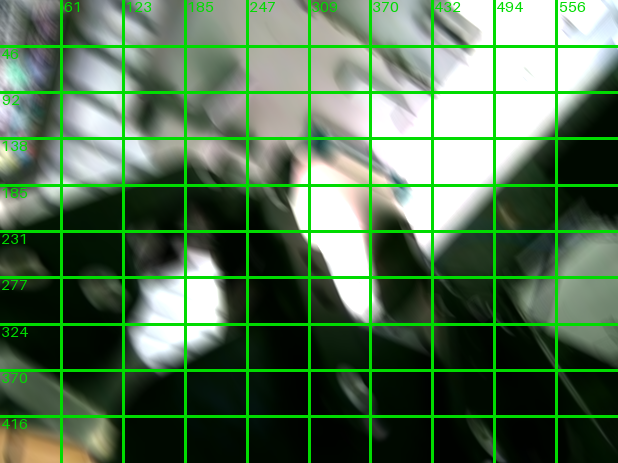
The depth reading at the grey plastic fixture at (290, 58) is 288 millimeters.
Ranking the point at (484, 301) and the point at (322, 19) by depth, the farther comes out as the point at (484, 301).
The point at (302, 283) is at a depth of 80 millimeters.
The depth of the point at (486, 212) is 1248 millimeters.
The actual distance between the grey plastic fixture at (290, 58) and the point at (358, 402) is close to 277 millimeters.
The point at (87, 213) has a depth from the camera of 78 millimeters.
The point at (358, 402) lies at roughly 61 millimeters from the camera.
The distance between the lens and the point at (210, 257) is 111 millimeters.
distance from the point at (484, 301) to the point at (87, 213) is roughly 1513 millimeters
